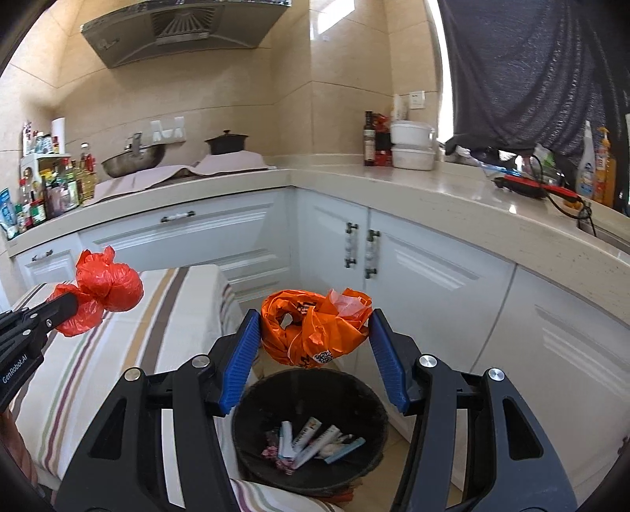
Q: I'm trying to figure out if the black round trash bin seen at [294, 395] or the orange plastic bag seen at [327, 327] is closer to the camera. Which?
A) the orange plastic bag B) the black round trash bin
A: A)
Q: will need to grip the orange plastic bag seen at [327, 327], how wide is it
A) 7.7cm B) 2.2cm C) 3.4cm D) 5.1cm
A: D)
